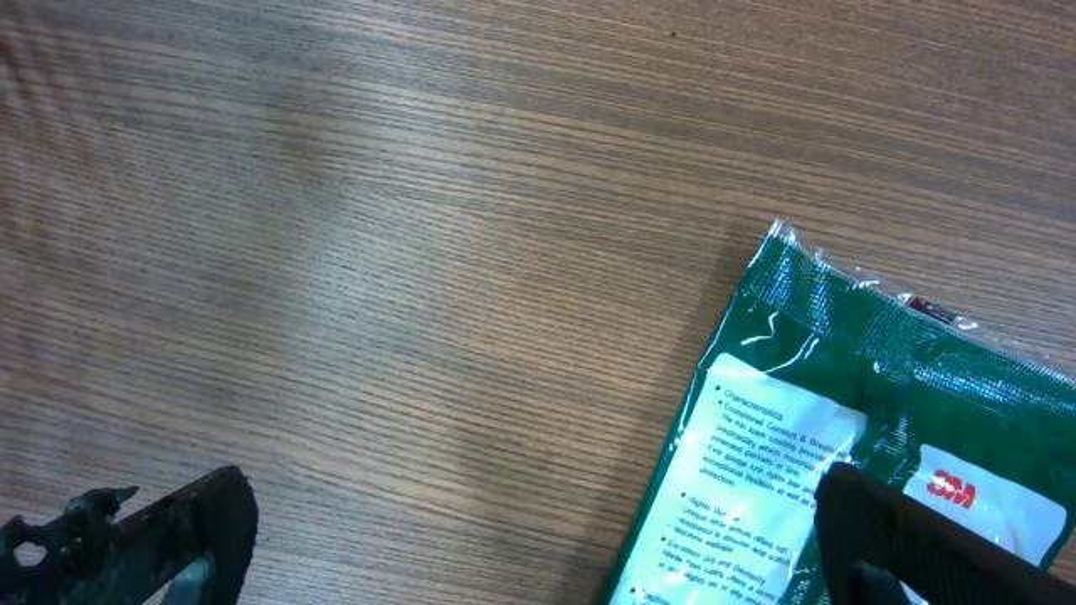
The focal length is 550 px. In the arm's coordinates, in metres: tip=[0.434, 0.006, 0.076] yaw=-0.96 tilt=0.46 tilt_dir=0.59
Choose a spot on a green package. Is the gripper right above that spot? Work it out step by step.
Green package: pixel (849, 375)
Going straight down, the gripper lands at: (534, 406)
Gap right in the picture ≈ 0.101 m
Gap up in the picture ≈ 0.012 m
Picture right, in the arm's axes = (cos(yaw), sin(yaw)) = (cos(-0.96), sin(-0.96)) = (0.574, -0.819)
Picture up, in the arm's axes = (-sin(yaw), cos(yaw)) = (0.819, 0.574)
Move = gap right · picture right + gap up · picture up = 0.101 · (0.574, -0.819) + 0.012 · (0.819, 0.574) = (0.068, -0.076) m
New position = tip + move = (0.434, 0.006) + (0.068, -0.076) = (0.502, -0.070) m
Length of the move = √(0.068² + (-0.076)²) = 0.102 m
Lined up (within 0.02 m)? 0.102 ≥ 0.02, so no
